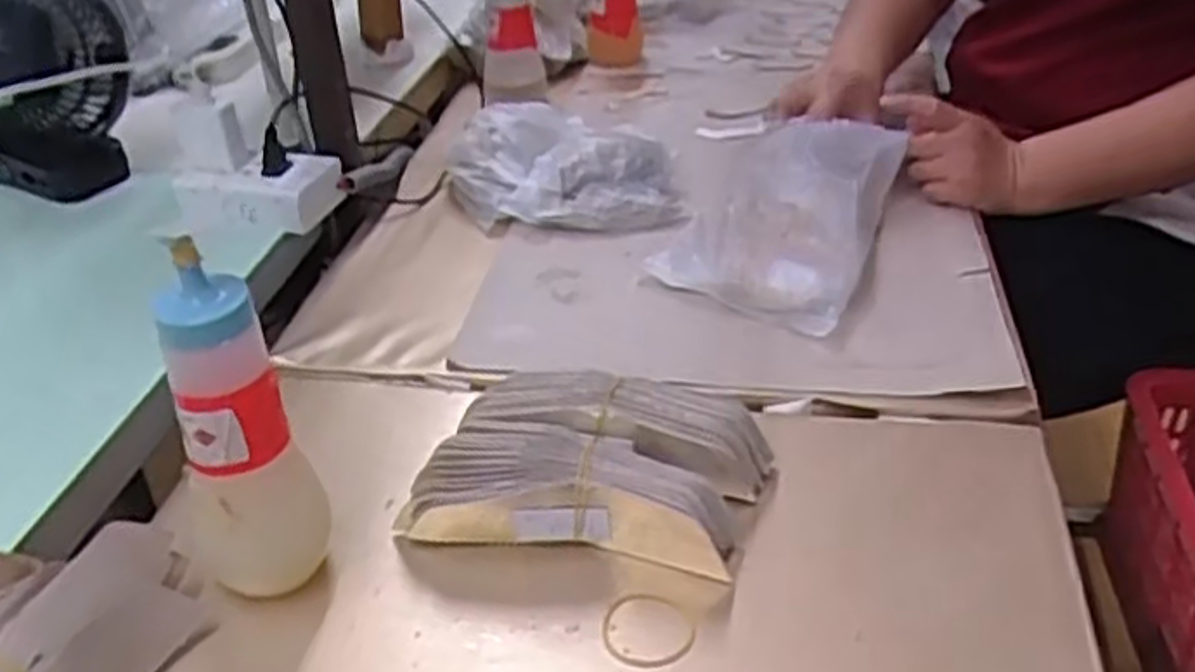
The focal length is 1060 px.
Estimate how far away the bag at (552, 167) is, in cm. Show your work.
Edge pixels: (448, 170), (673, 176)
Real span ≈ 20.0 cm
Span in the image = sqrt((673 - 448)^2 + (176 - 170)^2) = 225 px
Distance from the camera = focal length * real span / span in the image = 1060 * 20.0 / 225 = 94.2 cm
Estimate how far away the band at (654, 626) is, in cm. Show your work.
Edge pixels: (600, 631), (696, 631)
Real span ≈ 5.0 cm
Span in the image = 696 - 600 = 96 px
Distance from the camera = focal length * real span / span in the image = 1060 * 5.0 / 96 = 55.2 cm
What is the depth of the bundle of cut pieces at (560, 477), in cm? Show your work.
Edge pixels: (432, 452), (762, 494)
Real span ≈ 19.4 cm
Span in the image = sqrt((762 - 432)^2 + (494 - 452)^2) = 333 px
Distance from the camera = focal length * real span / span in the image = 1060 * 19.4 / 333 = 61.8 cm
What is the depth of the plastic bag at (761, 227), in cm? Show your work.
Edge pixels: (847, 120), (772, 323)
Real span ≈ 17.3 cm
Span in the image = sqrt((847 - 772)^2 + (323 - 120)^2) = 216 px
Distance from the camera = focal length * real span / span in the image = 1060 * 17.3 / 216 = 84.9 cm
